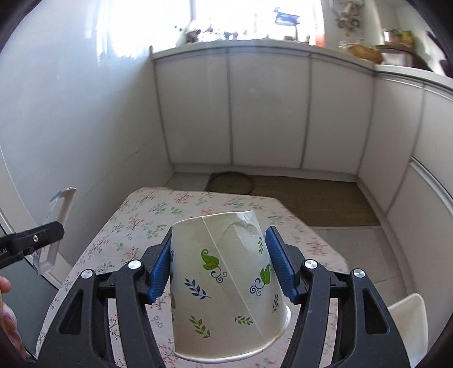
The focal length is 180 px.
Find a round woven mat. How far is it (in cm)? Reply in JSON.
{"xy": [231, 183], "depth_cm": 100.2}
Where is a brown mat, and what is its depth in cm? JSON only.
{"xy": [311, 201], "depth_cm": 82.5}
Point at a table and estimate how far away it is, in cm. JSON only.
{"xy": [198, 204], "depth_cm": 44.4}
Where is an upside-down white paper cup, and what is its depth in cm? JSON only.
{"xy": [224, 280], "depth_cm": 7.5}
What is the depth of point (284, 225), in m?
0.39
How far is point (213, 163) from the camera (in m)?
1.03
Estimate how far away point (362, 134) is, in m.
0.72
